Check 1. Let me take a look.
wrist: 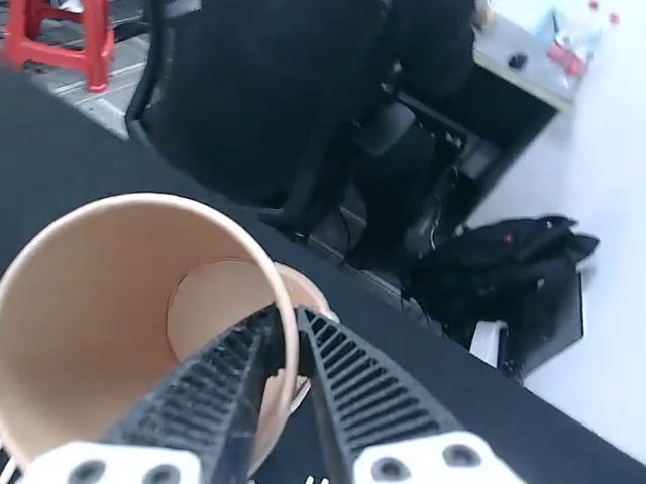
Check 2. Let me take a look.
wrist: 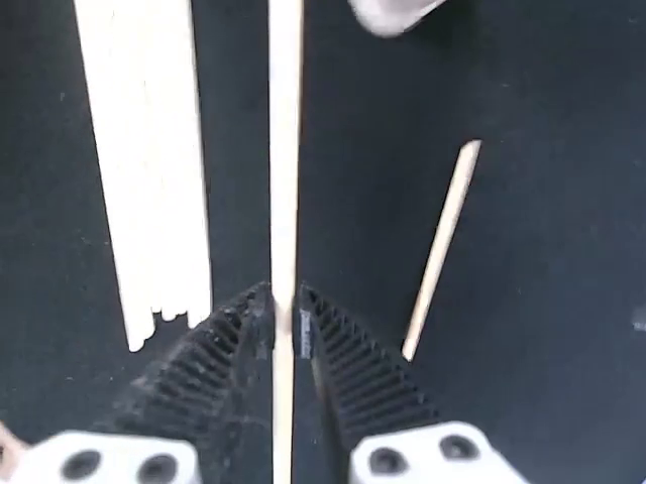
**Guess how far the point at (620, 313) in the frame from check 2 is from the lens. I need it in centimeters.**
29.5

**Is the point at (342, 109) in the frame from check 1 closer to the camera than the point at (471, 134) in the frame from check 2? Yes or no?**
no

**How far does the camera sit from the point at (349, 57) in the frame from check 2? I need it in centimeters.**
21.7

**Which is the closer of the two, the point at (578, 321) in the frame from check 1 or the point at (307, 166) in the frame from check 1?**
point at (307, 166) in the frame from check 1

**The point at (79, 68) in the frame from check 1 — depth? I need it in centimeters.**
149.9

